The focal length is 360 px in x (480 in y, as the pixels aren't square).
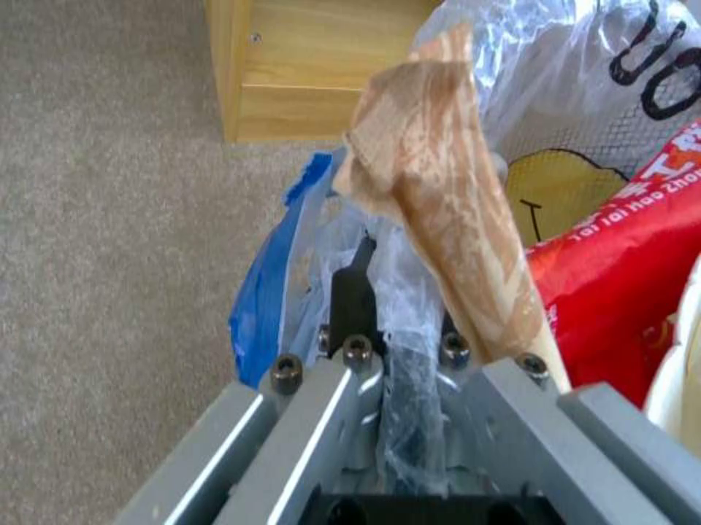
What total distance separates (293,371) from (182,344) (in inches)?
14.95

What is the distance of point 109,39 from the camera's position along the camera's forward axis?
52.6 cm

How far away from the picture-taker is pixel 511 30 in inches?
6.02

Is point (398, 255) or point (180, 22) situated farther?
point (180, 22)

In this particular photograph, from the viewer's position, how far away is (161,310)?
427 millimetres

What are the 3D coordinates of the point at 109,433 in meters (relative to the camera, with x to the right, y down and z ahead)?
(-0.252, 0.133, 0.370)

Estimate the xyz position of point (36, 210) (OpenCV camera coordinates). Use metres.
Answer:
(-0.370, -0.048, 0.417)

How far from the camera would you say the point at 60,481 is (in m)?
0.344

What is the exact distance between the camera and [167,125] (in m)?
0.513

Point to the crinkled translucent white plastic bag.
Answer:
(409, 307)

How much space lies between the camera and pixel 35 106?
457 millimetres

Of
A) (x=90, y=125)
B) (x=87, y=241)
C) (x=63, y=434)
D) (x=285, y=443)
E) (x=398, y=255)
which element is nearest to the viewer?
(x=285, y=443)

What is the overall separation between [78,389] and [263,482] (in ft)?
1.371

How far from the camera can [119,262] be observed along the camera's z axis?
0.429 meters

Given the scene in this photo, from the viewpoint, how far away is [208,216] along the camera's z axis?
48.8 centimetres

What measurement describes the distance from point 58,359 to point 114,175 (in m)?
0.185

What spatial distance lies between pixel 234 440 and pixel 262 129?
51.1 cm

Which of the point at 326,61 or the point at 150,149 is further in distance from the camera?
the point at 326,61
